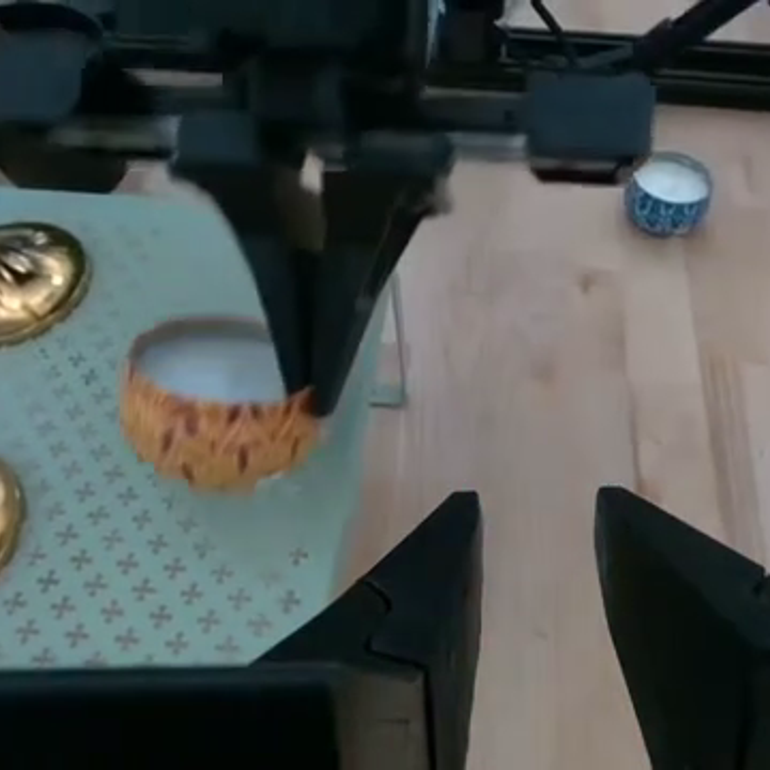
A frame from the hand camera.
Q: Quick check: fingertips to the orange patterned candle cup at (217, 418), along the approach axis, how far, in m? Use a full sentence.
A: Ignoring sideways offset, the orange patterned candle cup at (217, 418) is ahead of the fingertips along the gripper's axis by 0.080 m.
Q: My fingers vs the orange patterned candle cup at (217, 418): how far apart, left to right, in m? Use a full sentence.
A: Measured sideways from the fingers, the position of the orange patterned candle cup at (217, 418) is 0.080 m to the left.
